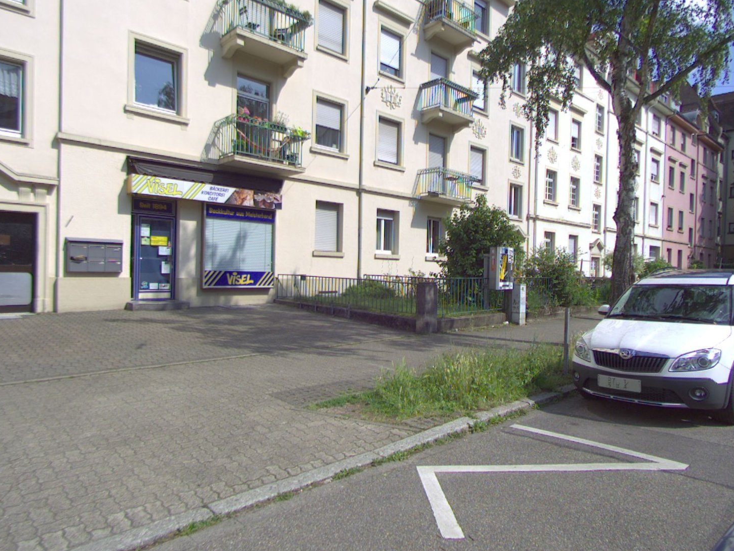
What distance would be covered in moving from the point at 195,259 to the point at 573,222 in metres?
22.4

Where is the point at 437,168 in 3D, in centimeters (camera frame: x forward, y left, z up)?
(1899, -266, 390)

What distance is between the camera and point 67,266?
1121 centimetres

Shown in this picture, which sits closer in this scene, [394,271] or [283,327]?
[283,327]

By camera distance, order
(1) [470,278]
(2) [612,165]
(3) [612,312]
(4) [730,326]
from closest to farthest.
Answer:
(4) [730,326] → (3) [612,312] → (1) [470,278] → (2) [612,165]

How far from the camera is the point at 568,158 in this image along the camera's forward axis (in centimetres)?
2812

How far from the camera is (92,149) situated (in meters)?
11.5

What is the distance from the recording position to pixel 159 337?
29.0 ft

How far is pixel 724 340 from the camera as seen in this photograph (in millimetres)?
5276

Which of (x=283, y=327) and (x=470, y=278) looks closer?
(x=283, y=327)

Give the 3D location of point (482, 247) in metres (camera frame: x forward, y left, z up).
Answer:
(14.11, -3.25, 0.77)

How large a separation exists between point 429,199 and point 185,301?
415 inches

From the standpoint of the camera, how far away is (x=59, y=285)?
11.1 metres

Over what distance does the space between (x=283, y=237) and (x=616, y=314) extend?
34.9 ft

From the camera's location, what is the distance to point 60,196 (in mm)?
11117

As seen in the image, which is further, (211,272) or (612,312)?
(211,272)

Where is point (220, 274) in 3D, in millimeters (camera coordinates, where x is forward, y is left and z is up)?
(13622, 4028, 22)

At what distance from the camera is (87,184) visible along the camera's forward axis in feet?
37.7

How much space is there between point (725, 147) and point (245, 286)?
54748 mm

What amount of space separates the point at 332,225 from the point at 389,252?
2.94m

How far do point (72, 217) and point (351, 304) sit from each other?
682 cm

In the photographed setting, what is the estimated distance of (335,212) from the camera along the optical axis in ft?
55.5

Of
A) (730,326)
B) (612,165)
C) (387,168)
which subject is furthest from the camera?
(612,165)
